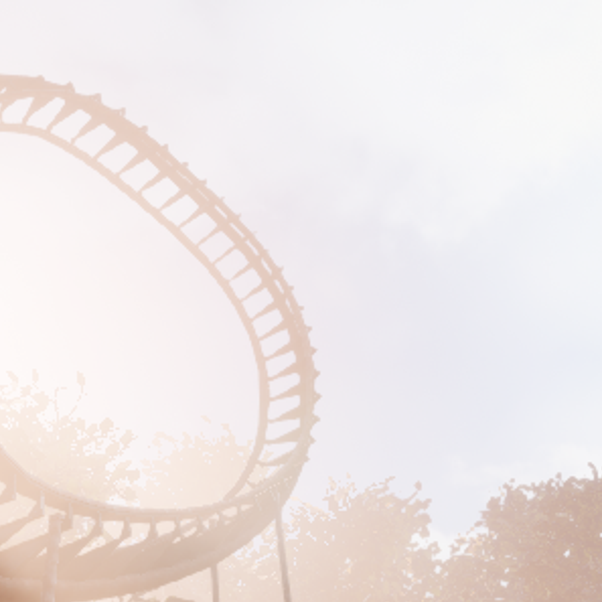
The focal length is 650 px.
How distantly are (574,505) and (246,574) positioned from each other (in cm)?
3222

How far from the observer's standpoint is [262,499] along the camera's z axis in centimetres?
1916

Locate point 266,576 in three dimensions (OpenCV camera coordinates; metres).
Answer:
(-2.74, 28.20, 69.11)

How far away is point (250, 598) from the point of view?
65677mm

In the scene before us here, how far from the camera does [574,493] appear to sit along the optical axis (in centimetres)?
6105

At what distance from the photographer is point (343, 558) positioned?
76.0 m

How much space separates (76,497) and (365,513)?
65150 mm

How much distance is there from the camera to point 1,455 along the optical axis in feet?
29.3

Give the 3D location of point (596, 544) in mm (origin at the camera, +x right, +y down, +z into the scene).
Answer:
(27615, 22669, 56581)

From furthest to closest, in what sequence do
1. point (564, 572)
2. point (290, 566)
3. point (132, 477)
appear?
point (290, 566)
point (564, 572)
point (132, 477)

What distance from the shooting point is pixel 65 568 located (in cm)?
1198

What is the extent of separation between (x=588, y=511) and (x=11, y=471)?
196 ft

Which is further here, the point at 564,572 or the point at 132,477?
the point at 564,572

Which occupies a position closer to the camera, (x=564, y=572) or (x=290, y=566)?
(x=564, y=572)

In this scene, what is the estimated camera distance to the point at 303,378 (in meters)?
22.5

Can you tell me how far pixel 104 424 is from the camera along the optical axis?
25.5 metres

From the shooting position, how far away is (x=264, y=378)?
74.8 feet

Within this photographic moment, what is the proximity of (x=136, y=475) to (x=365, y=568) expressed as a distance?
46.0 m

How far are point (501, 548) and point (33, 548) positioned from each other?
76.5m

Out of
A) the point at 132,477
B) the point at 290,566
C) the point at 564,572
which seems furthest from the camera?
the point at 290,566

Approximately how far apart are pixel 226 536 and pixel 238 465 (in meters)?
56.8

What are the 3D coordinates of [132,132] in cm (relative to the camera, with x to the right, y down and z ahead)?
(-494, -524, 2140)
